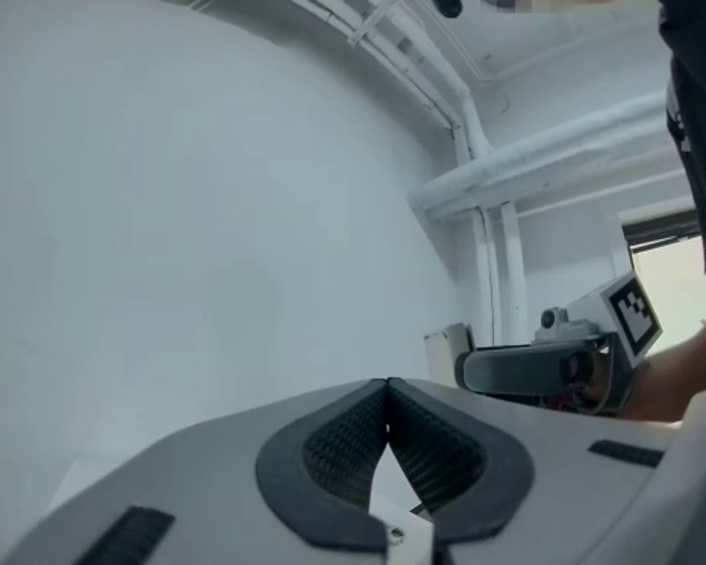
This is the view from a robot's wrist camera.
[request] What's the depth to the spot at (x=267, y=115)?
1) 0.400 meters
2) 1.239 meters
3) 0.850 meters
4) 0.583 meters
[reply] 3)
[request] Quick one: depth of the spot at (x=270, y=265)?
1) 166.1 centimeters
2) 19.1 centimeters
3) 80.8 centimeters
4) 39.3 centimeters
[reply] 3)
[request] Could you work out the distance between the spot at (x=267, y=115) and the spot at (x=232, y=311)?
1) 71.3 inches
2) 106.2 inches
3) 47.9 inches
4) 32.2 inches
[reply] 4)
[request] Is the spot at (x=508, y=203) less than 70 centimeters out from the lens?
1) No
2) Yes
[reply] 1)
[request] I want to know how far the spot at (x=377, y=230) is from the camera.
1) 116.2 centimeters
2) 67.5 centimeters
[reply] 1)
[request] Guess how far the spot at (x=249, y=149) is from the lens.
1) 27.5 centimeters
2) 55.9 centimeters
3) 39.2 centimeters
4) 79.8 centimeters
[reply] 4)
